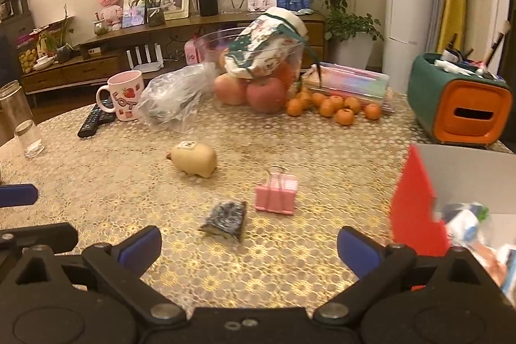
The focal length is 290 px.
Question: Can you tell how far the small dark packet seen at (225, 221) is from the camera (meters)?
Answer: 0.33 meters

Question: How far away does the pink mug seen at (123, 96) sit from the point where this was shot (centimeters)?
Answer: 55 centimeters

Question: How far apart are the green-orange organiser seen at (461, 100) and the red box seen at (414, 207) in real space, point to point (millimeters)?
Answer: 266 millimeters

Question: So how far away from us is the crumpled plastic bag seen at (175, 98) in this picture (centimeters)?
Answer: 52 centimeters

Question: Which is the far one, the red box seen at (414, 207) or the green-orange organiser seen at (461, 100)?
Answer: The green-orange organiser

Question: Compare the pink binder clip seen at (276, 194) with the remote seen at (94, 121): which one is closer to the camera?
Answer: The pink binder clip

